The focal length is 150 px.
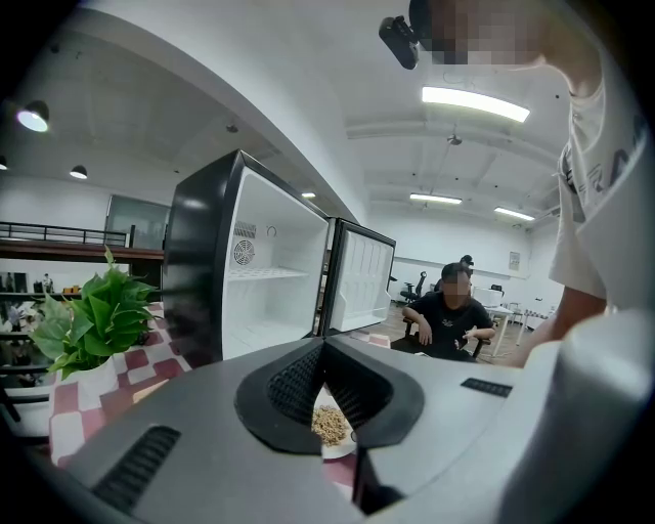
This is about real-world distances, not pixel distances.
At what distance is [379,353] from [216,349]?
0.271 metres

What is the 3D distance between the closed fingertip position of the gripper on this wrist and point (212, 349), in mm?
239

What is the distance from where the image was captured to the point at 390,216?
4.546 metres

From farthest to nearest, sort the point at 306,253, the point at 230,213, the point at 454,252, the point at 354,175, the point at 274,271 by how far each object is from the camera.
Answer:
the point at 454,252
the point at 354,175
the point at 306,253
the point at 274,271
the point at 230,213

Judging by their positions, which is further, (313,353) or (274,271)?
(274,271)

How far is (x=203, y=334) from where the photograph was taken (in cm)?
22.0

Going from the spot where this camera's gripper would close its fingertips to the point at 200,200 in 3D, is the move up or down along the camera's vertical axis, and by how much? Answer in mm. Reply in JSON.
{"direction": "up", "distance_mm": 171}

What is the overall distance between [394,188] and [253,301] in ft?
15.153

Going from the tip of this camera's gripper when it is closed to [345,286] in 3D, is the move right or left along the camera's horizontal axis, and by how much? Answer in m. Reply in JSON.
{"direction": "right", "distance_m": 0.079}

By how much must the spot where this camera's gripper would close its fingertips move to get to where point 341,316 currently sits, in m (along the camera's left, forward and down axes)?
(-0.058, 0.436, 0.145)

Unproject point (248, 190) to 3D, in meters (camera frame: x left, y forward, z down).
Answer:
(0.159, 0.291, -0.152)

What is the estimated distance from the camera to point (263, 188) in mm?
287

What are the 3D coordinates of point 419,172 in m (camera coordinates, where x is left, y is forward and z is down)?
(-2.217, 2.950, -2.099)

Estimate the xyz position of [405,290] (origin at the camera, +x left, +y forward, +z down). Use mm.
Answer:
(-2489, 4315, 829)

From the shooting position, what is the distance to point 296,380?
73 millimetres

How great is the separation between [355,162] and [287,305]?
11.303 feet

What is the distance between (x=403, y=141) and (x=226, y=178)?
3399 millimetres

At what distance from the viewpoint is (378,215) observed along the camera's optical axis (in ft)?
15.415

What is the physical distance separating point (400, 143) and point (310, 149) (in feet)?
6.666

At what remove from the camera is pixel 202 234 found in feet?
0.729

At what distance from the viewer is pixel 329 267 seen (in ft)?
1.812

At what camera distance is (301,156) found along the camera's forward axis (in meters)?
1.483

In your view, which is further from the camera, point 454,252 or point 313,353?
point 454,252

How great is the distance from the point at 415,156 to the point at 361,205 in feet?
5.709

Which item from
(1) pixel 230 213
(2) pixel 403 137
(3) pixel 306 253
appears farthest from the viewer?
(2) pixel 403 137

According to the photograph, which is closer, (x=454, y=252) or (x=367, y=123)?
(x=367, y=123)

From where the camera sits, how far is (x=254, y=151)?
2770 millimetres
